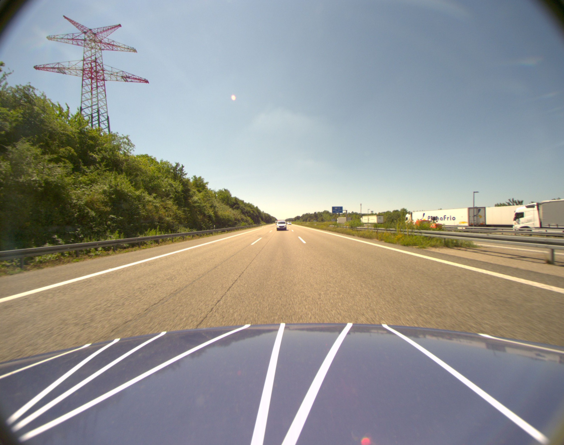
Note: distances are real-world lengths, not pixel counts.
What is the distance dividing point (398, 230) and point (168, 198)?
84.3ft

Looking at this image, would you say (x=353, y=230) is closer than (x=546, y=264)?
No

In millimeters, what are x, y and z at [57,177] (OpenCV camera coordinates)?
(-13158, -2772, 11570)

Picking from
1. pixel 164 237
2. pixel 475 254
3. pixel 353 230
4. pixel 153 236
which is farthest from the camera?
pixel 353 230

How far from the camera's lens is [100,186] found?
667 inches

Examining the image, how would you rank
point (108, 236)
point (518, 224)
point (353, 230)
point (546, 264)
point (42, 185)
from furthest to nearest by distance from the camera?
point (518, 224) → point (353, 230) → point (108, 236) → point (42, 185) → point (546, 264)

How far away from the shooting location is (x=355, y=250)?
35.0ft

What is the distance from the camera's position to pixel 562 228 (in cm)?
2231

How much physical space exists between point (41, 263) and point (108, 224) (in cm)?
643

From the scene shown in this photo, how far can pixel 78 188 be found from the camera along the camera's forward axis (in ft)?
47.2

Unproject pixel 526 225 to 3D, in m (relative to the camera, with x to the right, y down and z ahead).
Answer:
(29.31, 0.07, 23.85)

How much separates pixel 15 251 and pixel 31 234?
48.4 inches

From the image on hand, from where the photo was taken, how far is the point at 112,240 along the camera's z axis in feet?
43.2

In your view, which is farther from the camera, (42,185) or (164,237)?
(164,237)

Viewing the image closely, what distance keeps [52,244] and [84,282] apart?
22.6ft

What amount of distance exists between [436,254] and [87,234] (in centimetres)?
1931

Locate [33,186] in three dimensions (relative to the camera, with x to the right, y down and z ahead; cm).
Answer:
(-1268, -195, 1008)

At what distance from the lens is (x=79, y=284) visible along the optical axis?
6.09 metres

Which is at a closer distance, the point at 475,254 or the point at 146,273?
the point at 146,273

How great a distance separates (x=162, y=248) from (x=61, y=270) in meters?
6.15

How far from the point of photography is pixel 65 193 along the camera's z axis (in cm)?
1278

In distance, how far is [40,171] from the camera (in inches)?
427

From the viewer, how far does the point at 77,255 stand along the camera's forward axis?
10827 mm
